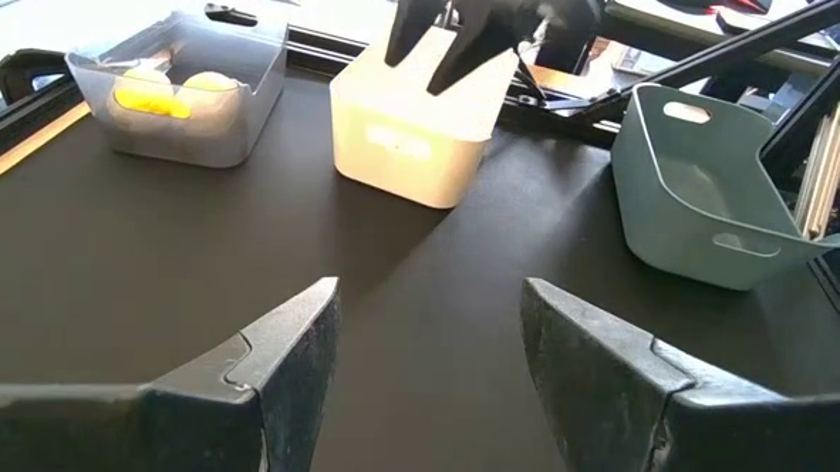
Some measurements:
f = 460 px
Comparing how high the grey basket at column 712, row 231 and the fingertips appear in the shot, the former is higher.
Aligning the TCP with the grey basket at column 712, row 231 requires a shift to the right.
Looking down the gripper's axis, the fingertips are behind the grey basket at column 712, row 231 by 21.7 centimeters.
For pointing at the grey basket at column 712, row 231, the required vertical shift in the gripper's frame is down.
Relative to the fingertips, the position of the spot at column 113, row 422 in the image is lower.
